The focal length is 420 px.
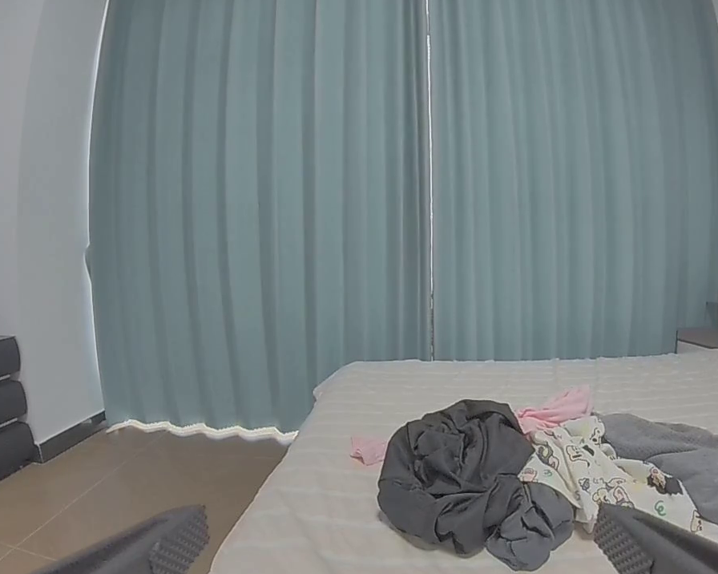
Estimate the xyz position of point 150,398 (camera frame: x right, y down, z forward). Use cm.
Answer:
(-106.4, 55.3, 195.5)

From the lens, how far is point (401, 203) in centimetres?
176.5

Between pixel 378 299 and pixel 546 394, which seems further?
pixel 378 299

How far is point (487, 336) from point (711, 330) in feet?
3.960

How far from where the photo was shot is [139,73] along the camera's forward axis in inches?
72.41

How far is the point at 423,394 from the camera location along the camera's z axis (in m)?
1.135

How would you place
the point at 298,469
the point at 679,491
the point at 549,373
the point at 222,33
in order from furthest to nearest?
the point at 222,33, the point at 549,373, the point at 298,469, the point at 679,491

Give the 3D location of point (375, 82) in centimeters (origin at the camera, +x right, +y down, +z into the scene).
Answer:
(6.1, -90.8, 174.6)

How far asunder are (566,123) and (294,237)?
134.3 centimetres

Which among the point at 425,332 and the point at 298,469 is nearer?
the point at 298,469

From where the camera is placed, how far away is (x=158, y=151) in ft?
6.098

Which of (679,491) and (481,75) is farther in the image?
(481,75)

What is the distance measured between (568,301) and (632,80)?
114.8 centimetres

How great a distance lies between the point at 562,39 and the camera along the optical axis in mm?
1665

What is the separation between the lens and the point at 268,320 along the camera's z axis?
73.96 inches

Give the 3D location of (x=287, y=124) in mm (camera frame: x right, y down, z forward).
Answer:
(-328, -727, 1800)

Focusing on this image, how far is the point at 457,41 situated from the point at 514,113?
1.398ft

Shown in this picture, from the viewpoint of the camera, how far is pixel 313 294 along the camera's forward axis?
6.031 feet

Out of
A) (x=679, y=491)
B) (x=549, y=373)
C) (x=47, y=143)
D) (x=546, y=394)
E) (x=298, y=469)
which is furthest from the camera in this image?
(x=47, y=143)

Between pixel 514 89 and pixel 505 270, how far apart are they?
2.734 ft

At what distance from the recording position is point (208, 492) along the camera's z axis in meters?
1.389

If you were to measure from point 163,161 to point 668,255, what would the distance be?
2466mm

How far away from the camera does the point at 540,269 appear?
1739 millimetres
